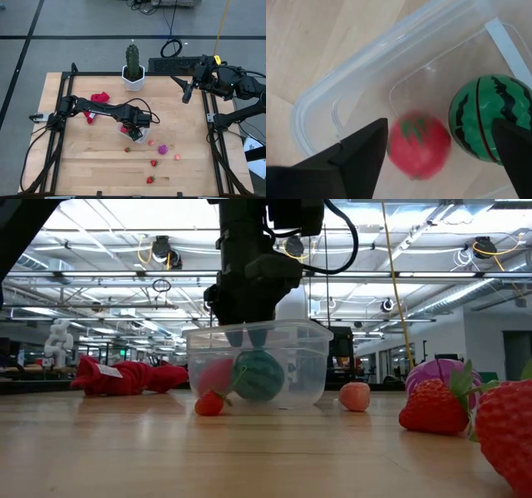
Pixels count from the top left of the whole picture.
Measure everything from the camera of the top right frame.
Input: Estimate the left/right move needed to align the gripper with the green striped ball at (496, 117).
Output: Right: 3.1 centimetres
